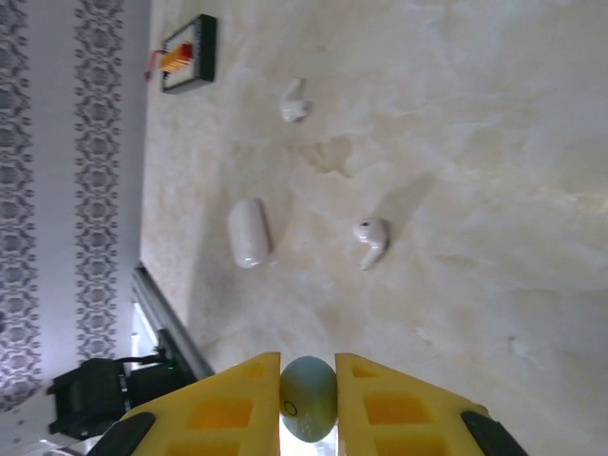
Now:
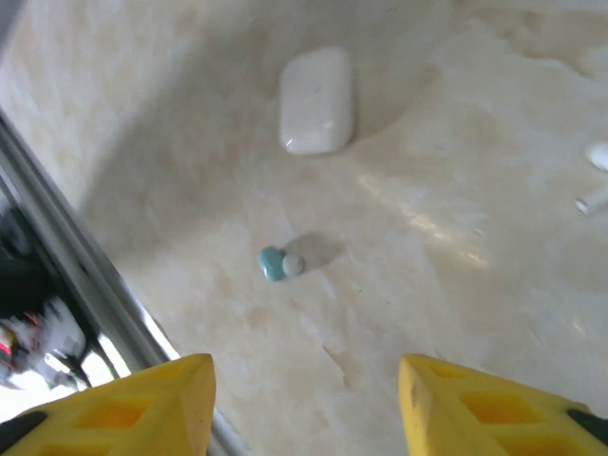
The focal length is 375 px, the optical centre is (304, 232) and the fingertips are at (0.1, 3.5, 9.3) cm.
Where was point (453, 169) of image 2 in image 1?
[314, 255]
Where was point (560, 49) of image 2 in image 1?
[335, 163]
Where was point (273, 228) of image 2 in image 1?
[257, 316]
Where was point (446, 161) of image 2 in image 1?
[310, 251]
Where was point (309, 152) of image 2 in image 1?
[251, 265]
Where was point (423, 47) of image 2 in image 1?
[284, 181]
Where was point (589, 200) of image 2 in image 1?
[363, 262]
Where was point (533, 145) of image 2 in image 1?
[340, 229]
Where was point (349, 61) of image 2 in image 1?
[253, 202]
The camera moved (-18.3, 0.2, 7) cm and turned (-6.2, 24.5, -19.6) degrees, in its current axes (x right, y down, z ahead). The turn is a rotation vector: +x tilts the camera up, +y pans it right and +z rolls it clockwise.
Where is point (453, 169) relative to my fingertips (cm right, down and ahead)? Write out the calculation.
Match in image 1: (314, 255)
Lens distortion: small
Corrected for the turn = (314, 255) rotated by (6.2, -24.5, 19.6) degrees = (146, 188)
Shift in x = 146 − 453 = -307 px
Pixels from centre = 146 − 304 = -158 px
Depth = (focal length × move right − pixels from centre × move ahead) ÷ shift = (375 × (-18.3) − (-158) × 7) ÷ (-307) = (-6862.5 − (-1106)) ÷ (-307) = -5756.5 ÷ (-307) = 18.8 cm
Right of the camera = (x − centre x) × depth ÷ focal length = (453 − 304) × 18.8 ÷ 375 = 7.5 cm
Down from the camera = (y − centre y) × depth ÷ focal length = (169 − 232) × 18.8 ÷ 375 = -3.2 cm
Offset = (right, down, depth) − fingertips = (7.5, -3.2, 18.8) − (0.1, 3.5, 9.3) = (7.4, -6.7, 9.5) cm
Would closing now pinch that exact spot? no
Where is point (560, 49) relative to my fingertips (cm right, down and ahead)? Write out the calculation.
Match in image 1: (335, 163)
Lens distortion: small
Corrected for the turn = (335, 163) rotated by (6.2, -24.5, 19.6) degrees = (202, 103)
Shift in x = 202 − 560 = -358 px
Pixels from centre = 202 − 304 = -102 px
Depth = (focal length × move right − pixels from centre × move ahead) ÷ shift = (375 × (-18.3) − (-102) × 7) ÷ (-358) = (-6862.5 − (-714)) ÷ (-358) = -6148.5 ÷ (-358) = 17.2 cm
Right of the camera ≈ 11.9 cm
Down from the camera ≈ -8.5 cm
Offset = (right, down, depth) − fingertips = (11.9, -8.5, 17.2) − (0.1, 3.5, 9.3) = (11.8, -12.0, 7.9) cm
Would closing now pinch that exact spot? no
